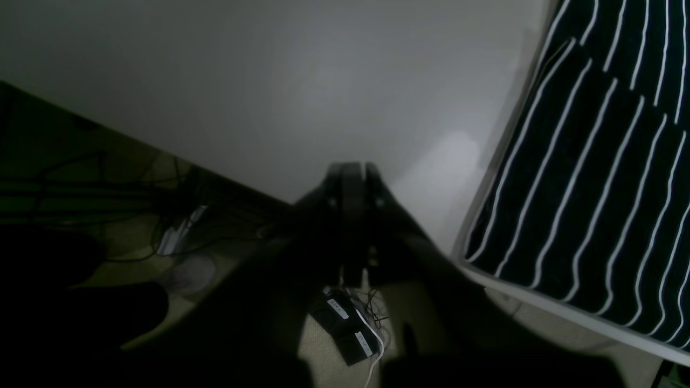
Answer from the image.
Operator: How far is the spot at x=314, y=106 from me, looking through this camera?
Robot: 20.9cm
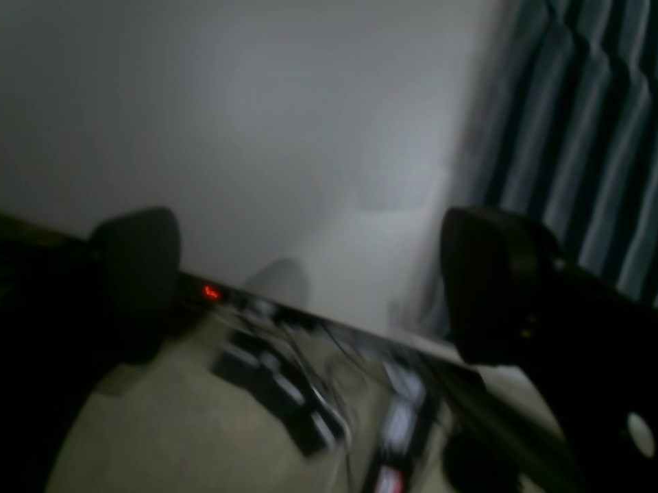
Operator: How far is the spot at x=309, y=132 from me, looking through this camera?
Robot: 19.6cm
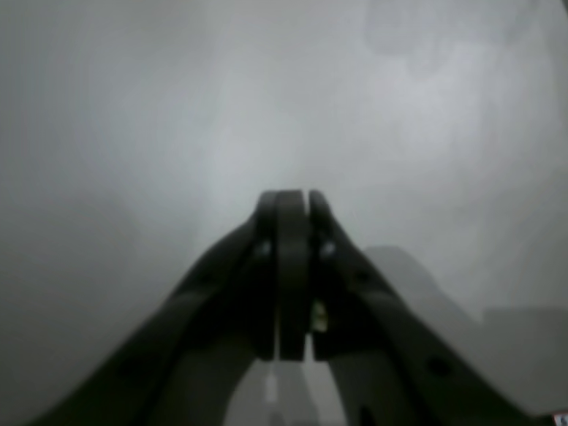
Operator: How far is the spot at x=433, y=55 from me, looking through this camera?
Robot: 17.7cm
